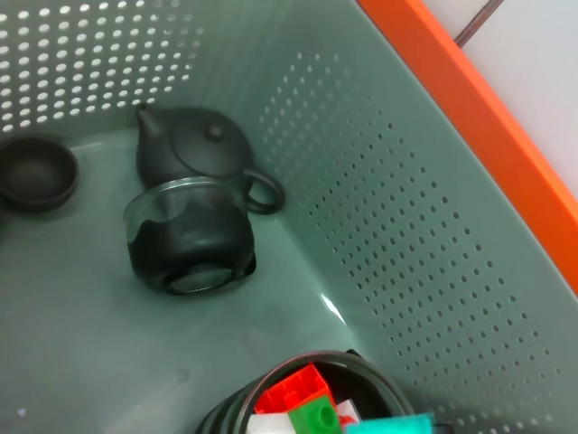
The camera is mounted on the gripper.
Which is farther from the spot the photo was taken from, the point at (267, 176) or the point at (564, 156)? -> The point at (267, 176) is the farther one.
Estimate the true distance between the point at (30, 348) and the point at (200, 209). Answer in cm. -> Estimated: 12.0cm.
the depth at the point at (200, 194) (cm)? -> Its depth is about 31.7cm.
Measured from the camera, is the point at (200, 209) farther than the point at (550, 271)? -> Yes.
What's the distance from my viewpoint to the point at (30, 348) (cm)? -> It's 30.5cm away.
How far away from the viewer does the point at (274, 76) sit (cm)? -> It's 35.8cm away.
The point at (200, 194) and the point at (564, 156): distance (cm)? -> The distance is about 19.2cm.
